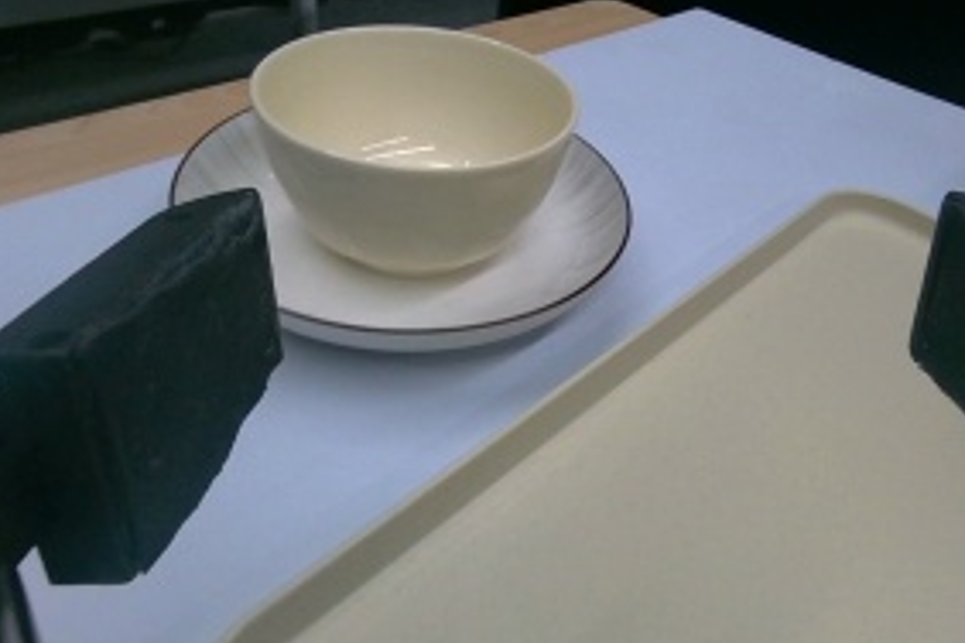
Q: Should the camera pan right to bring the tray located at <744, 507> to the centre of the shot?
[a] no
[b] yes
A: b
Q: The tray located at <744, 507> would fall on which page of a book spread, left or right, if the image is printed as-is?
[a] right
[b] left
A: a
